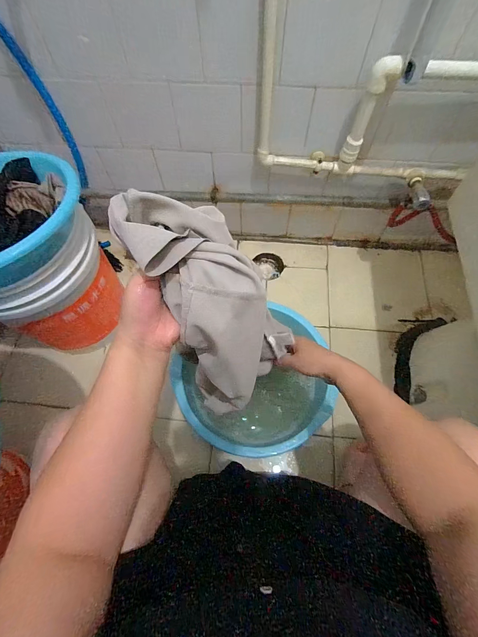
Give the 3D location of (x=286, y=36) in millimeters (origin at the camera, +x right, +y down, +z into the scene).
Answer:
(84, -497, 521)

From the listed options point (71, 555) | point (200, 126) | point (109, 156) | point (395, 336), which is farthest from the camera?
point (395, 336)

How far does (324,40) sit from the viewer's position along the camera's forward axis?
1.732 feet

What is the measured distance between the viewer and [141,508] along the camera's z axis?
338 mm

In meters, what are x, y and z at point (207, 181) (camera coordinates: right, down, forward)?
(-0.085, -0.375, 0.807)

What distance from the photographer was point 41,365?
91.1 centimetres

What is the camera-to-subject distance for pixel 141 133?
0.717 metres

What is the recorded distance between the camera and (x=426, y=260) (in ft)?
3.100

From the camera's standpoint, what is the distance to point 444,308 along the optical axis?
868mm

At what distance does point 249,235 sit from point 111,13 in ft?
1.997

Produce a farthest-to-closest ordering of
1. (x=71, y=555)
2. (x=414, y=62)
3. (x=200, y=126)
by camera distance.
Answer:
(x=200, y=126)
(x=414, y=62)
(x=71, y=555)

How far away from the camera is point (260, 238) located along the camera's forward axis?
1.019 metres

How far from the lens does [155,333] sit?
303 mm

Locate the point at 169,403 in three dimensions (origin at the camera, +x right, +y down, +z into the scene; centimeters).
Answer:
(-18.0, 21.9, 76.3)

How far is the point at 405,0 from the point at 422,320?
2.285 ft

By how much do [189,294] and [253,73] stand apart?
0.550 m

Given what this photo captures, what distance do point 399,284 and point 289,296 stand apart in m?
0.343

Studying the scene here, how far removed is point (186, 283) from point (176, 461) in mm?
603

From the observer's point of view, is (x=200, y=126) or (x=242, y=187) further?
(x=242, y=187)

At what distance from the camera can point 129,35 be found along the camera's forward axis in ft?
1.783

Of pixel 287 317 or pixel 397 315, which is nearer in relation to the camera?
pixel 287 317

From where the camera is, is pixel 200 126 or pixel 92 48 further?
pixel 200 126

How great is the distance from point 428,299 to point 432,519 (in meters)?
0.767
